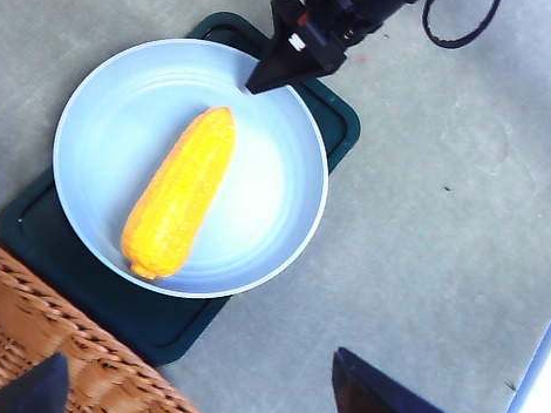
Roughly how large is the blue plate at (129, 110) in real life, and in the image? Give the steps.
Real size ≈ 20.9 cm
Edges: (82, 83), (297, 256)
Size in pixels = √((297 - 82)² + (256 - 83)²) = 276 px
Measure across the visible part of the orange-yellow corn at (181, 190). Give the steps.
Real size ≈ 4.4 cm
Edges: (154, 177), (209, 204)
Size in pixels = √((209 - 154)² + (204 - 177)²) = 61 px
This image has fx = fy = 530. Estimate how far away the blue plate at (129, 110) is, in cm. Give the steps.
Depth = focal length × real size / size in pixels = 530 × 20.9 / 276 = 40.1 cm
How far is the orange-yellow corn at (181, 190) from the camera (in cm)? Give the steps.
Depth = focal length × real size / size in pixels = 530 × 4.4 / 61 = 38.2 cm
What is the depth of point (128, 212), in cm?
39.9
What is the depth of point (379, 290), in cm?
41.8
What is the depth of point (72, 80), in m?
0.43
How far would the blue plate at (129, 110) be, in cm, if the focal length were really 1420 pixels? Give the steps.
Depth = focal length × real size / size in pixels = 1420 × 20.9 / 276 = 107.5 cm
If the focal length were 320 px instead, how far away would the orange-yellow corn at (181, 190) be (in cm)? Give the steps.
Depth = focal length × real size / size in pixels = 320 × 4.4 / 61 = 23.1 cm
